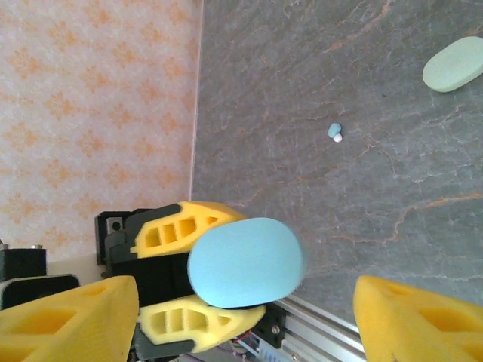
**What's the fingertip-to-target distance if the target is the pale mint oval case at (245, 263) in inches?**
1.7 inches

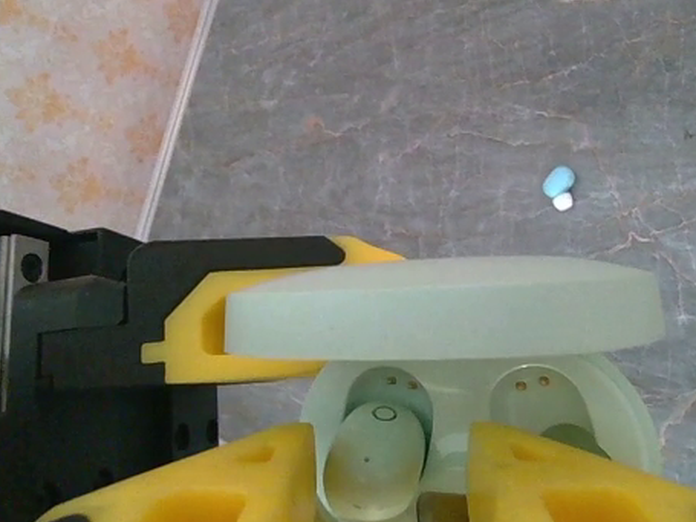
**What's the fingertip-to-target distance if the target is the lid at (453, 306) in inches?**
1.5 inches

